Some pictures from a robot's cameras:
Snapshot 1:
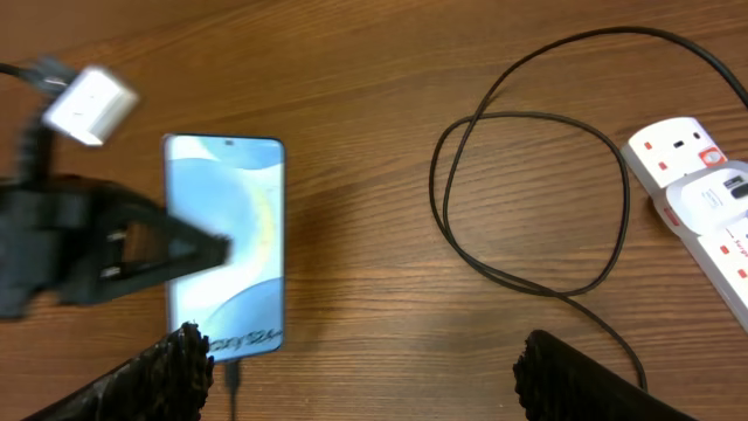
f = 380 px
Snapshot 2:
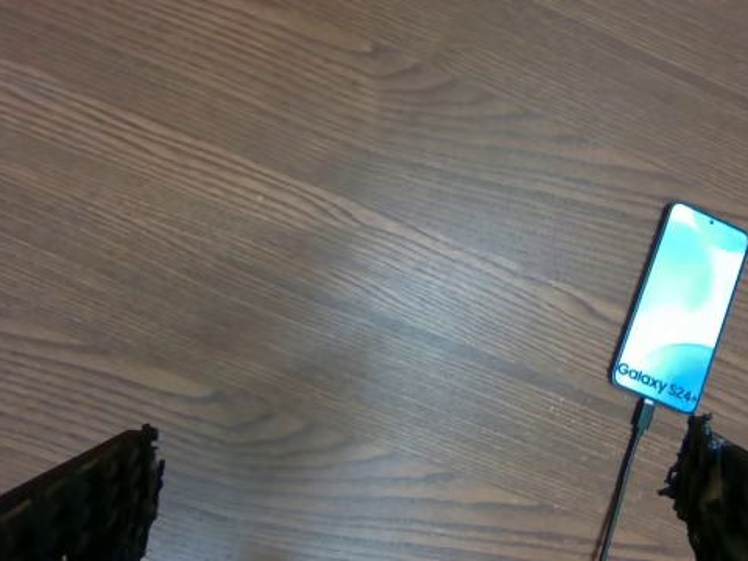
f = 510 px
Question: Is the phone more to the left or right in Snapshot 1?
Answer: left

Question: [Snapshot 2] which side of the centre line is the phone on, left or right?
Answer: right

